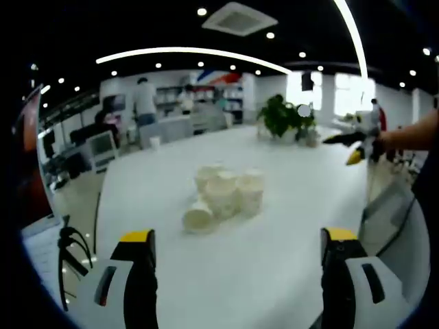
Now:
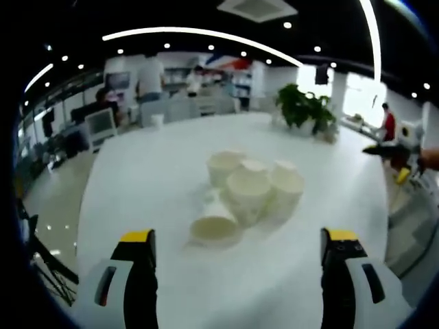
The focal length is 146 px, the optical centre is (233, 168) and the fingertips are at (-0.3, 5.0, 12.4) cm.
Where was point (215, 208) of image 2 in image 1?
[197, 205]
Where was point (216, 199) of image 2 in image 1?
[199, 200]
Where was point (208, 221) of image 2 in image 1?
[193, 213]
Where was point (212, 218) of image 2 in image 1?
[195, 210]
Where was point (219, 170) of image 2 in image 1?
[201, 180]
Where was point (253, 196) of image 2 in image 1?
[222, 196]
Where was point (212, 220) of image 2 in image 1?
[196, 212]
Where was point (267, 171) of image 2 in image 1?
[236, 177]
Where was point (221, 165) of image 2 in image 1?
[202, 177]
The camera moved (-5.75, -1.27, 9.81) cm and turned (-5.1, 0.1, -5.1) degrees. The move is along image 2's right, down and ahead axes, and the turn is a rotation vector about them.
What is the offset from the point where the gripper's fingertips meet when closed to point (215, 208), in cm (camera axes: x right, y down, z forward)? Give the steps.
Match in image 1: (197, 205)
Lens distortion: too large to triangulate
Depth ≈ 20.0 cm
Right of the camera ≈ -2.5 cm
Down from the camera ≈ 5.7 cm
From the fingertips = (right, down, depth) - fingertips = (-2.5, 5.7, 20.0) - (-0.3, 5.0, 12.4) = (-2.2, 0.7, 7.6) cm
Between the fingers? no
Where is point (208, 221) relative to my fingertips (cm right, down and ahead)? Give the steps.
Match in image 1: (193, 213)
Lens distortion: small
Without the rotation = (193, 213) rotated by (5.1, -0.1, 5.1) degrees = (190, 196)
Shift in y = 196 - 221 = -25 px
Pixels from centre = 196 - 168 = 28 px
Depth = (focal length * move down - pixels from centre * move ahead) / shift = (146 * (-1.27) - 28 * 9.81) / (-25) = (-185.42 - 274.68) / (-25) = -460.1 / (-25) = 18.4 cm
Right of the camera ≈ -3.3 cm
Down from the camera ≈ 7.1 cm
From the fingertips = (right, down, depth) - fingertips = (-3.3, 7.1, 18.4) - (-0.3, 5.0, 12.4) = (-3.0, 2.1, 6.0) cm
Between the fingers? no
